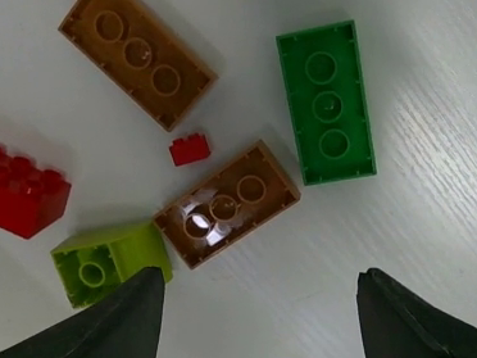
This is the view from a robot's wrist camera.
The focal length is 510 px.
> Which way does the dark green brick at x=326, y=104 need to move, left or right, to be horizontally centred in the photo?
left
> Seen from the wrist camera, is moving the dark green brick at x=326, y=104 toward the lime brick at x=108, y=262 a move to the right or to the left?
left
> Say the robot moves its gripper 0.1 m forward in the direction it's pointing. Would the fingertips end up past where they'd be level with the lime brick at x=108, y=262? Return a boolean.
true
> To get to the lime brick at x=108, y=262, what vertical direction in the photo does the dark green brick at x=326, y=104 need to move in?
down
